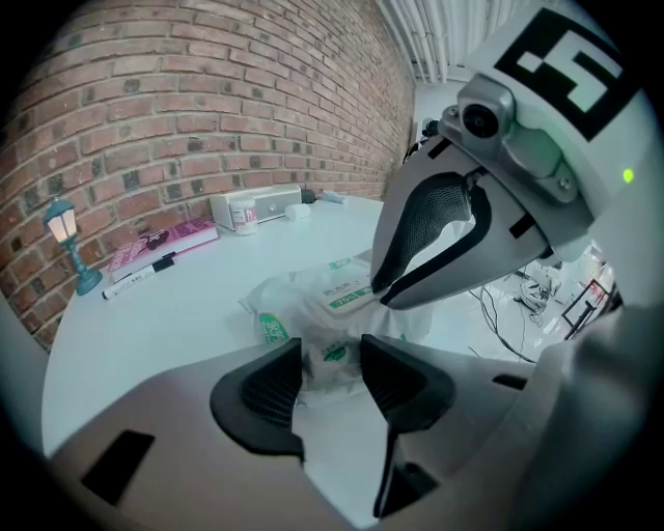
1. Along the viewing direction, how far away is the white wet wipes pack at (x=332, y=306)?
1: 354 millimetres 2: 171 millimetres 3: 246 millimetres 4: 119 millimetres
4: 119 millimetres
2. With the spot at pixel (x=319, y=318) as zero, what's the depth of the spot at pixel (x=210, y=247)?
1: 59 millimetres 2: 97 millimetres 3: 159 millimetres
3: 159 millimetres
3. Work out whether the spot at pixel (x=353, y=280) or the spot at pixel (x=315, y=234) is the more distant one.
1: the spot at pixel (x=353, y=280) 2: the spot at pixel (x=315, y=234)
2: the spot at pixel (x=315, y=234)
